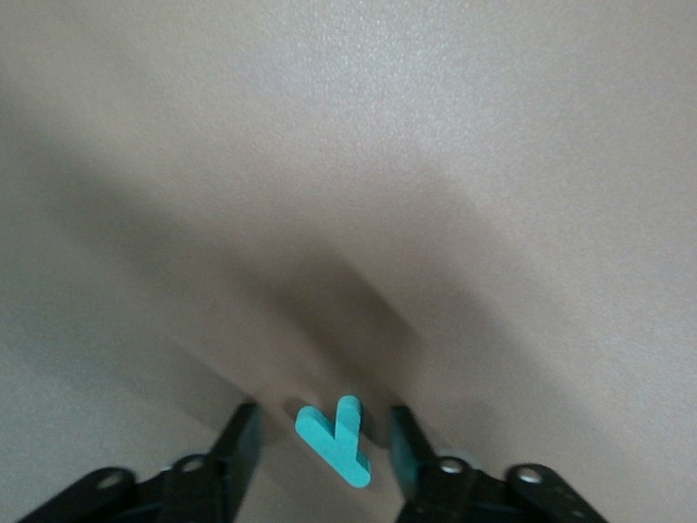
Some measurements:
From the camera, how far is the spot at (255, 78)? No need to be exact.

approximately 5 inches

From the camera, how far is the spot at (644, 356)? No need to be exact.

approximately 6 inches

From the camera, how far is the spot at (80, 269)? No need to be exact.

approximately 6 inches

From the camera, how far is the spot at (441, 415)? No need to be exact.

approximately 6 inches

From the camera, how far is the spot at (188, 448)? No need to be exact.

approximately 6 inches

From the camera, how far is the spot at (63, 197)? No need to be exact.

approximately 5 inches

